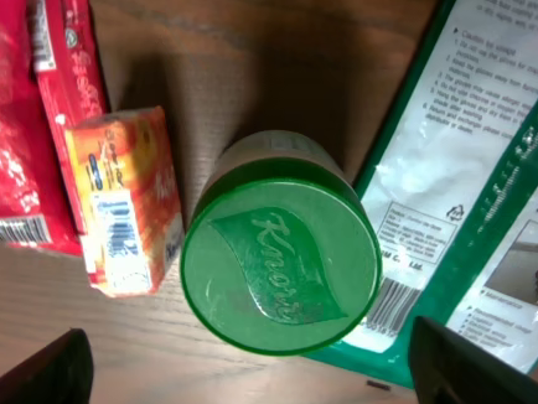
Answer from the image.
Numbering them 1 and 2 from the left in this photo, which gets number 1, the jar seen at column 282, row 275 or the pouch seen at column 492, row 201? The jar
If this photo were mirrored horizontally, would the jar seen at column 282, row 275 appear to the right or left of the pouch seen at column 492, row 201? Right
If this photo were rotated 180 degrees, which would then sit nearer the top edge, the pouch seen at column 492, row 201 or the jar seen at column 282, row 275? The jar
